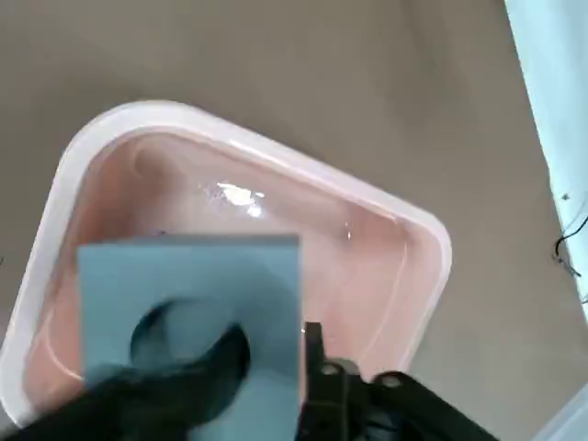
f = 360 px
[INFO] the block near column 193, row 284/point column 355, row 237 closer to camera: The block near column 193, row 284.
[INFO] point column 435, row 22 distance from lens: 42.5cm.
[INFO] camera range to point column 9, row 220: 30.4cm.
